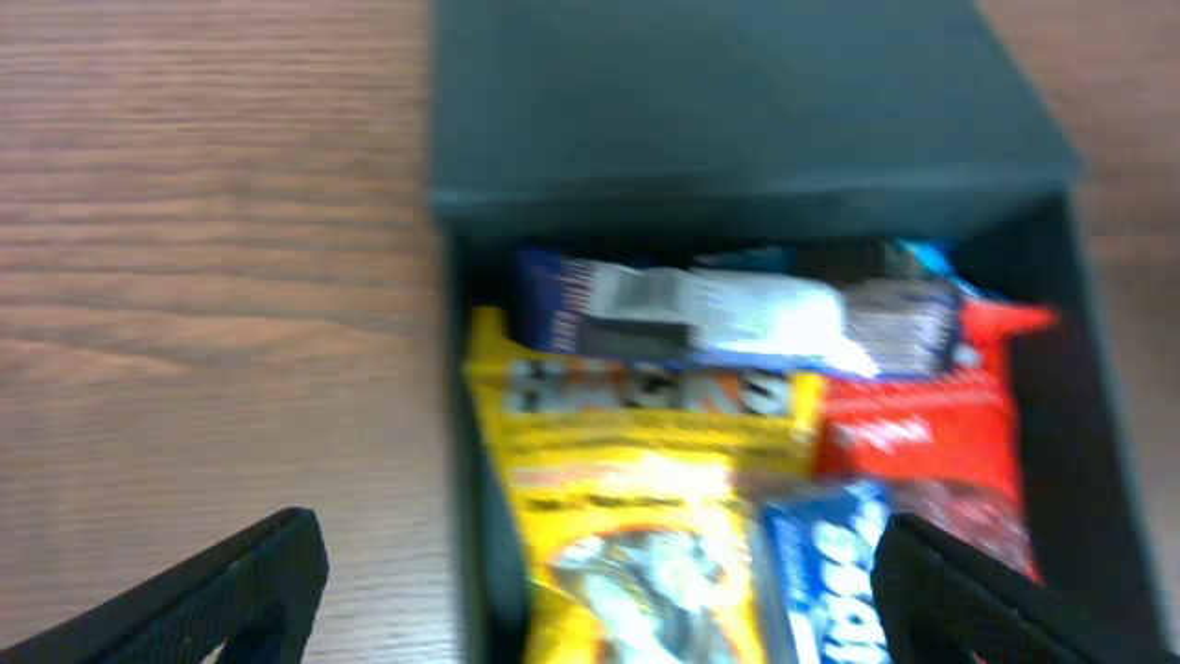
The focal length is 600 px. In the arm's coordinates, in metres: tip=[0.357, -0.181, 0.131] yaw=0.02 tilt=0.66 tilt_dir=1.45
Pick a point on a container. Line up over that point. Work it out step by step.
Container: pixel (666, 128)
Where the gripper would land: (559, 505)
Offset right in the picture ~ 0.027 m
Offset up in the picture ~ 0.107 m
Picture right, in the arm's axes = (cos(yaw), sin(yaw)) = (cos(0.02), sin(0.02)) = (1.000, 0.020)
Picture up, in the arm's axes = (-sin(yaw), cos(yaw)) = (-0.020, 1.000)
Move = offset right * picture right + offset up * picture up = 0.027 * (1.000, 0.020) + 0.107 * (-0.020, 1.000) = (0.025, 0.108) m
Goal = tip + move = (0.357, -0.181) + (0.025, 0.108) = (0.382, -0.073) m
Length of the move = sqrt(0.025**2 + 0.108**2) = 0.111 m
Lined up before moving (within 0.02 m)? 0.111 >= 0.02, so no
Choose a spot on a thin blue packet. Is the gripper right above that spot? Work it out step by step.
Thin blue packet: pixel (821, 526)
Where the gripper would land: (559, 505)
Offset right in the picture ~ 0.068 m
Offset up in the picture ~ -0.004 m
Picture right, in the arm's axes = (cos(yaw), sin(yaw)) = (cos(0.02), sin(0.02)) = (1.000, 0.020)
Picture up, in the arm's axes = (-sin(yaw), cos(yaw)) = (-0.020, 1.000)
Move = offset right * picture right + offset up * picture up = 0.068 * (1.000, 0.020) + (-0.004) * (-0.020, 1.000) = (0.068, -0.003) m
Goal = tip + move = (0.357, -0.181) + (0.068, -0.003) = (0.425, -0.184) m
Length of the move = sqrt(0.068**2 + (-0.003)**2) = 0.068 m
Lined up (within 0.02 m)? 0.068 >= 0.02, so no
